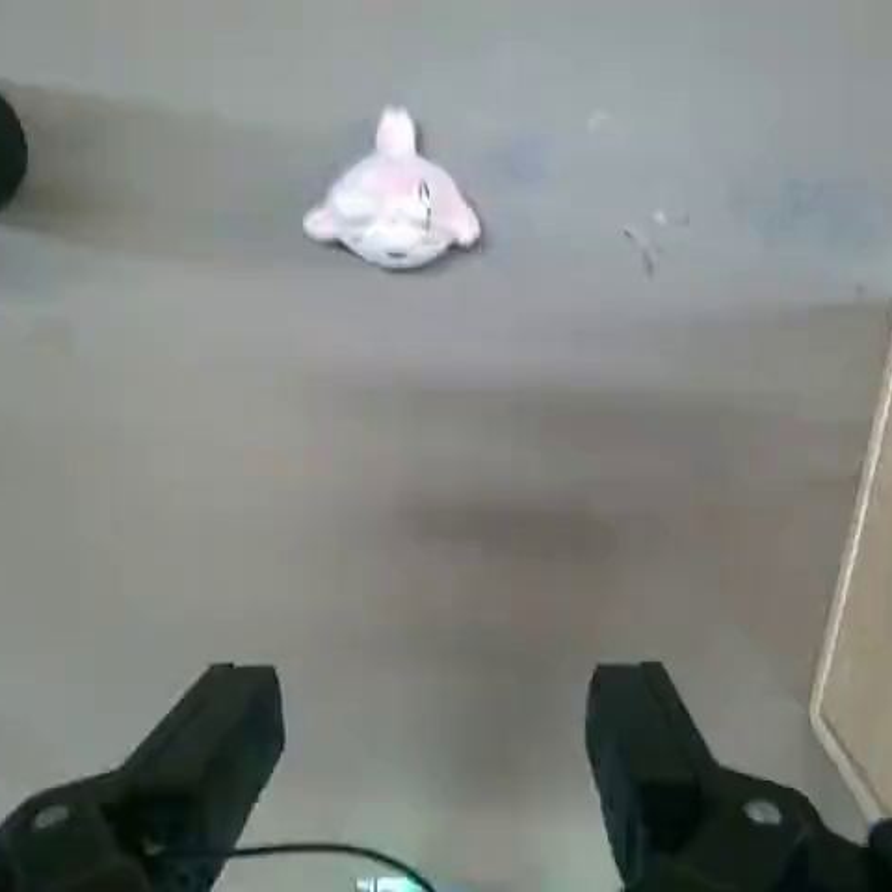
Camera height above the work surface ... 20.4 in.
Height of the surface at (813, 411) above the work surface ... 0.0 in.
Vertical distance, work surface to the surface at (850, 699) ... 1.7 in.
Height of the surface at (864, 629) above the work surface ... 1.6 in.
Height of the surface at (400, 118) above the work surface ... 1.0 in.
